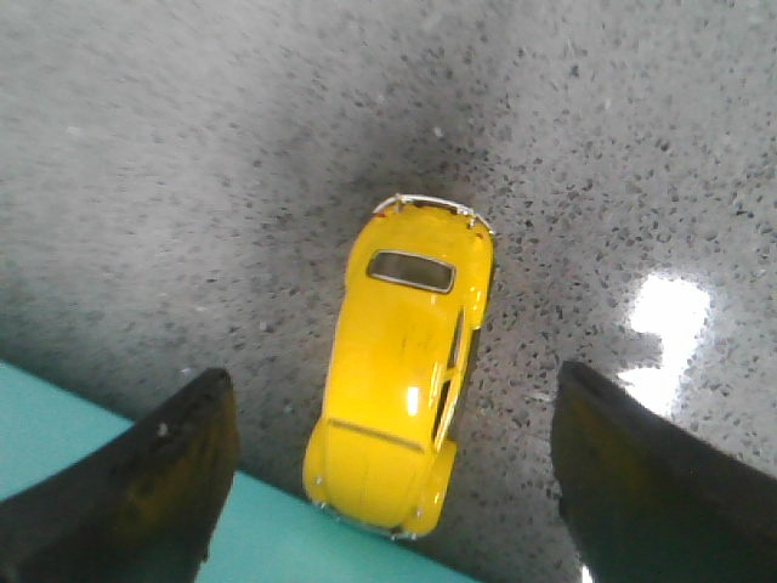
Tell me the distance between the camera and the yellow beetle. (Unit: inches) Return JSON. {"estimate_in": 7}
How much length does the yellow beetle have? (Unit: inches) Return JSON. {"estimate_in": 4}
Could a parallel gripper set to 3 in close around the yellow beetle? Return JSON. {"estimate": true}
